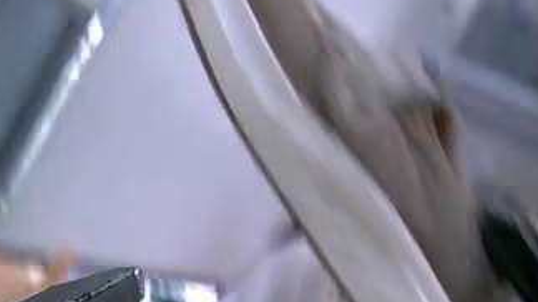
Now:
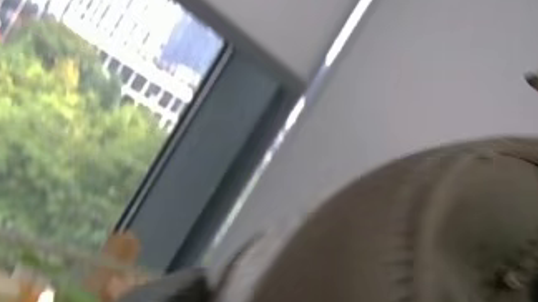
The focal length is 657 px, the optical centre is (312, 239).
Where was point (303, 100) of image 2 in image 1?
[98, 26]
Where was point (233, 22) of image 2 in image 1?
out of view
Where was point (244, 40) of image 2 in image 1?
out of view
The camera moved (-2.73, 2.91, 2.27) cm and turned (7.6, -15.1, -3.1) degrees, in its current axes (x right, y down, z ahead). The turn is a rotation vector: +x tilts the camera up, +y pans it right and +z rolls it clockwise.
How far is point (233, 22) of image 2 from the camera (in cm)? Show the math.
Match in image 1: out of view, so can't triangulate
Depth by eye ≈ 92.3 cm
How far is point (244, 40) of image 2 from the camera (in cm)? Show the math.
Match in image 1: out of view, so can't triangulate
Depth by eye ≈ 95.8 cm
